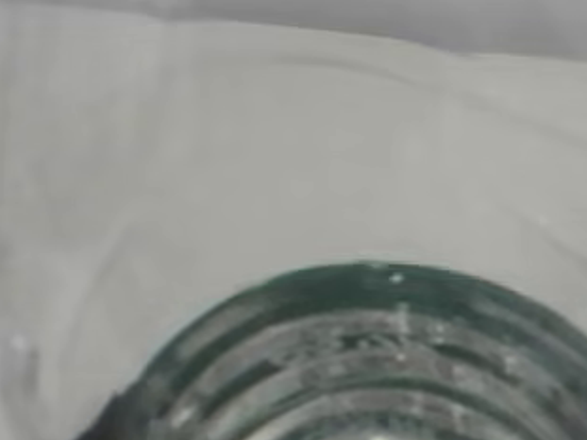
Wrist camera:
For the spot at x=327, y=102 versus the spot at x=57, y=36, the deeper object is the spot at x=57, y=36.
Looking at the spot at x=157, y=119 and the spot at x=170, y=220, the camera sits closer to the spot at x=170, y=220.
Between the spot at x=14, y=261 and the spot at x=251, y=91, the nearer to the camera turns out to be the spot at x=14, y=261.
